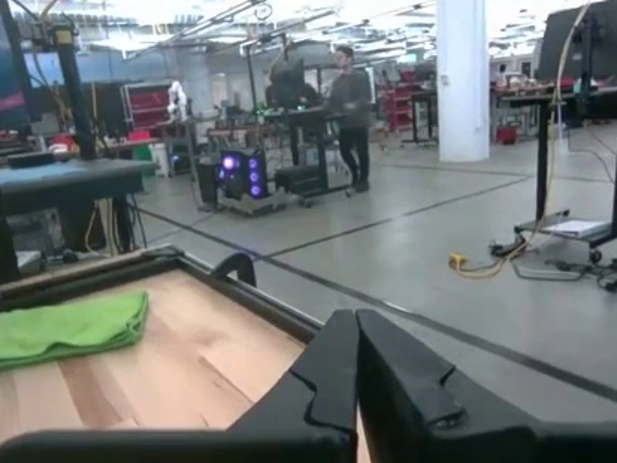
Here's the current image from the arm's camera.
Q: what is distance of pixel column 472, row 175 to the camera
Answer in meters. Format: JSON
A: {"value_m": 5.23}
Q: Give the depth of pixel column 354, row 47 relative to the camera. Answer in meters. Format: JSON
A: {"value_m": 5.90}
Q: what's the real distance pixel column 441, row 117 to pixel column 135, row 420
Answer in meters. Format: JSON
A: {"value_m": 5.46}
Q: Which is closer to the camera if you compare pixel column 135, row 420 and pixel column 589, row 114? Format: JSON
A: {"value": "pixel column 135, row 420"}
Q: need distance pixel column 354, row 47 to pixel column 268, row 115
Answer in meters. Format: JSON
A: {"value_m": 1.67}
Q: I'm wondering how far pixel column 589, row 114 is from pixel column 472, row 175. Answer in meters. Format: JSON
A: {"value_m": 2.50}
